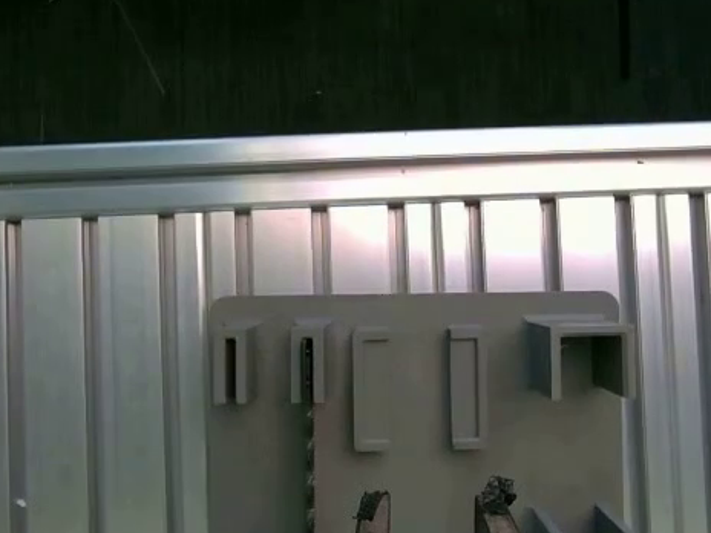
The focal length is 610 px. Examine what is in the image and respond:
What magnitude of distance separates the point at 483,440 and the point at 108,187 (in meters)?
0.229

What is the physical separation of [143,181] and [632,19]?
1.095 meters

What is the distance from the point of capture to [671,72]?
3.604 ft

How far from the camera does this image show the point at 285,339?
0.307 meters

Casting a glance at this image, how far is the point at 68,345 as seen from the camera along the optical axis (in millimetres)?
318

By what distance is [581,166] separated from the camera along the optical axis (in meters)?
0.312

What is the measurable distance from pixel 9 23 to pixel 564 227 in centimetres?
118.6

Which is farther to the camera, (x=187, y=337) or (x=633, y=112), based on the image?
(x=633, y=112)

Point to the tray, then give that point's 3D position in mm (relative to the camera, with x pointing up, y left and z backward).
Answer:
(408, 326), at (-30, -27, -305)

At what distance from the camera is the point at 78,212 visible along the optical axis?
32.0 centimetres

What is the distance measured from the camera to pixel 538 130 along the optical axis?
0.312m

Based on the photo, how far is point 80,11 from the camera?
1129 mm

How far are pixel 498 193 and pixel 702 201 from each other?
110mm

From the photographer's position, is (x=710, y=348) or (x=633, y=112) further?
(x=633, y=112)

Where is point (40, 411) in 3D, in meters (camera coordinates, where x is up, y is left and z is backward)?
(-0.074, 0.160, -0.318)

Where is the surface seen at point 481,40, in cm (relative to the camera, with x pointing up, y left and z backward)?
(41.8, -23.4, -110.3)

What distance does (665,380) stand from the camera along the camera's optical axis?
0.307 metres
